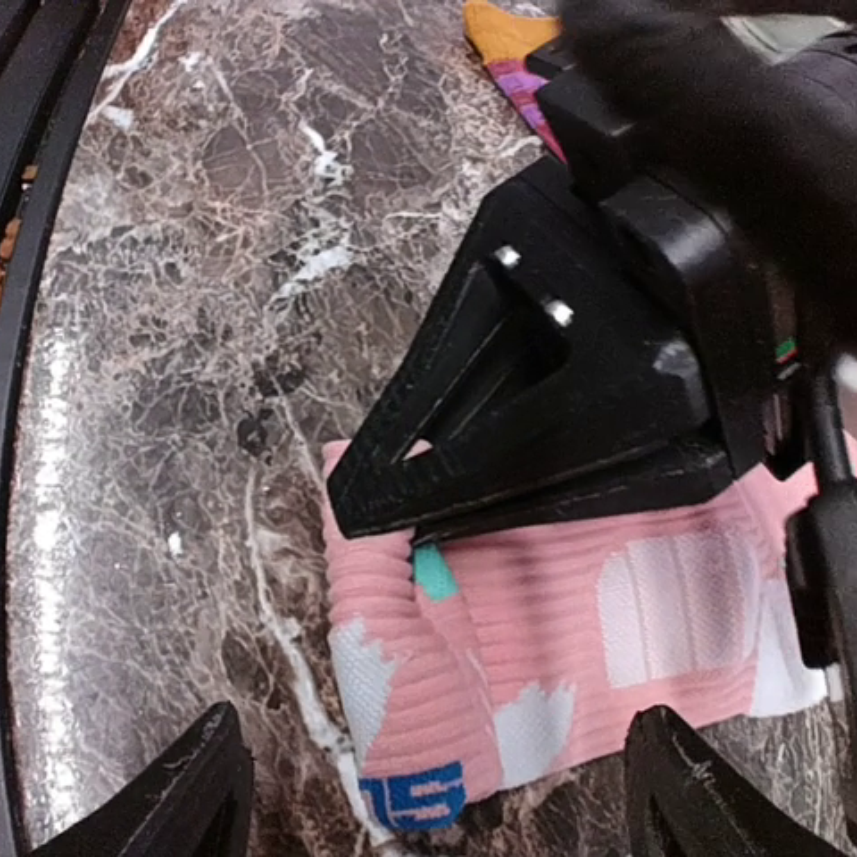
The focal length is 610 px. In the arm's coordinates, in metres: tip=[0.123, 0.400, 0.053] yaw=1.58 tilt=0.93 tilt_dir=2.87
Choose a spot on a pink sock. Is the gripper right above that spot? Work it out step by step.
Pink sock: at (500, 659)
Going straight down, the gripper lands at: (412, 733)
Error right in the image ≈ 0.025 m
Error up in the image ≈ 0.016 m
Image right, in the arm's axes = (cos(yaw), sin(yaw)) = (cos(1.58), sin(1.58)) = (-0.009, 1.000)
Image up, in the arm's axes = (-sin(yaw), cos(yaw)) = (-1.000, -0.009)
Move = error right · image right + error up · image up = 0.025 · (-0.009, 1.000) + 0.016 · (-1.000, -0.009) = (-0.016, 0.025) m
New position = tip + move = (0.123, 0.400) + (-0.016, 0.025) = (0.107, 0.425) m
Distance to move = √((-0.016)² + 0.025²) = 0.030 m
Lined up (within 0.02 m)? 0.030 ≥ 0.02, so no
